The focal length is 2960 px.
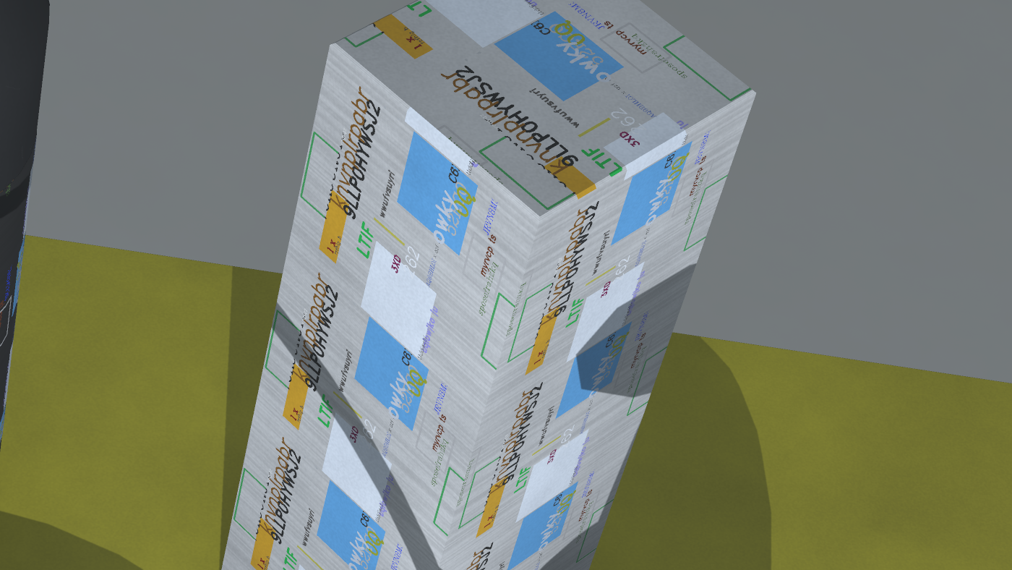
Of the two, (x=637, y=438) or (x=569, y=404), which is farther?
(x=637, y=438)

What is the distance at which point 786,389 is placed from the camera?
0.903 m

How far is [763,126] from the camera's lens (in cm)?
202.5

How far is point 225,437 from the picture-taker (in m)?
0.847

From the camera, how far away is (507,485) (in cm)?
72.8

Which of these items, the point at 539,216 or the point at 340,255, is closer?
the point at 539,216

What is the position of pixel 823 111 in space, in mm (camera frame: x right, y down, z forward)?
(220, -120, 2048)

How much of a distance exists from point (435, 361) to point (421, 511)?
4.9 cm

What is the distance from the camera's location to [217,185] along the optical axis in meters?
1.884

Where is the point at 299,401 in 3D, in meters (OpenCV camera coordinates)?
(-0.052, 0.029, 0.742)

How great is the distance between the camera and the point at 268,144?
191.8 cm

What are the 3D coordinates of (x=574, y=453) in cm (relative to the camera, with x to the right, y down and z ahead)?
(1.7, 4.3, 74.8)

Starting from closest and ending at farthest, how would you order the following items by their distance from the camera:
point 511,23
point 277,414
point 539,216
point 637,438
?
point 539,216 → point 511,23 → point 277,414 → point 637,438

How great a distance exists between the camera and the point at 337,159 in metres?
0.685

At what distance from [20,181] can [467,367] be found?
0.375ft

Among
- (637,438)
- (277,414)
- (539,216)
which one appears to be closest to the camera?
(539,216)

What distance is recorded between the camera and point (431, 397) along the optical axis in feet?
2.296

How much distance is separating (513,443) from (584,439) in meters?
0.038

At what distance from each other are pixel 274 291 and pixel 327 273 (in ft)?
0.602

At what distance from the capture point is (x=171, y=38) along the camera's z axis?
1.969 metres

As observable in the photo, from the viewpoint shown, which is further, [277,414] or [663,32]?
[277,414]

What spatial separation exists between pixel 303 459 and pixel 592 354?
0.086m

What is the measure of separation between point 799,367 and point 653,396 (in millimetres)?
51
